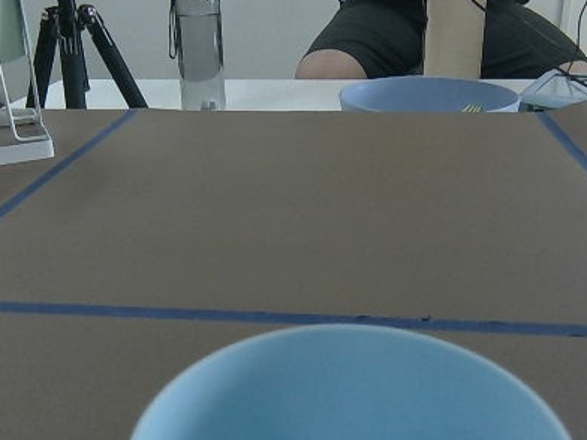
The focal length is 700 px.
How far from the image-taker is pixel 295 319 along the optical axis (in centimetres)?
32.7

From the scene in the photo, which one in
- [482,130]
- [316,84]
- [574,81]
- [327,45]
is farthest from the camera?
[327,45]

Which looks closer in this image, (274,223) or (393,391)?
(393,391)

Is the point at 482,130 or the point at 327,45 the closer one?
the point at 482,130

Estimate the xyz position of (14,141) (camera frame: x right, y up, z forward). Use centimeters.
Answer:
(-23.2, 6.5, 57.9)

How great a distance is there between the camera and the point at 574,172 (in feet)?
1.681

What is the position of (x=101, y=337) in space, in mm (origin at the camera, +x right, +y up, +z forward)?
(-87, -53, 314)

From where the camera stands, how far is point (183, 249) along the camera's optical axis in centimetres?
40.2

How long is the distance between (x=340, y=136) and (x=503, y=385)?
0.492 meters

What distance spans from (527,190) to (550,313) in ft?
0.559

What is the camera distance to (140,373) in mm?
288

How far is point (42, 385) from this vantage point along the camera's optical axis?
28.1cm

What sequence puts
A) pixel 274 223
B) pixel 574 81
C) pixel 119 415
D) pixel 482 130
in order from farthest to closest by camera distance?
pixel 574 81, pixel 482 130, pixel 274 223, pixel 119 415

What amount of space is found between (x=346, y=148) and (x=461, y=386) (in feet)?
1.469

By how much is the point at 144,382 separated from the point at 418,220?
8.49 inches

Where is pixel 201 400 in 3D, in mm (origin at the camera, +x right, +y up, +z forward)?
(-19, -36, 139)

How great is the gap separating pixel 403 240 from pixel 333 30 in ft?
3.840

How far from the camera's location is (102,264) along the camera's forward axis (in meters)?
0.385

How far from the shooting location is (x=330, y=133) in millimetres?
622

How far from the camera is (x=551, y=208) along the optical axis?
0.449 metres

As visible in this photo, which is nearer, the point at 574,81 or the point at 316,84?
the point at 574,81

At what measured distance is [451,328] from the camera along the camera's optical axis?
31.7cm

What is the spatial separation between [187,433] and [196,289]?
8.67 inches
